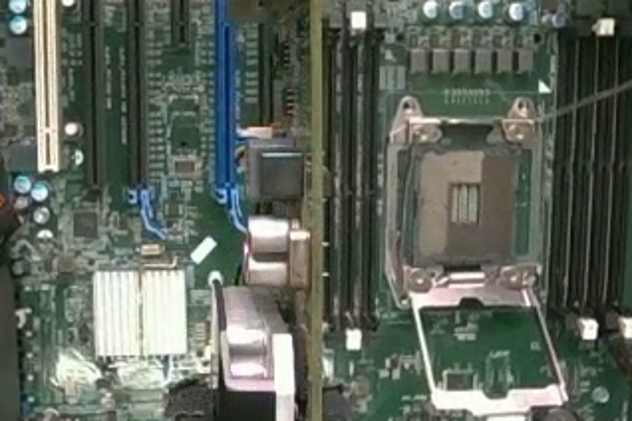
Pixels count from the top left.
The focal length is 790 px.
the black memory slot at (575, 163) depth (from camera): 0.38 metres
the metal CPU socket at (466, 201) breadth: 0.05 metres
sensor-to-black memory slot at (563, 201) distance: 0.38 metres
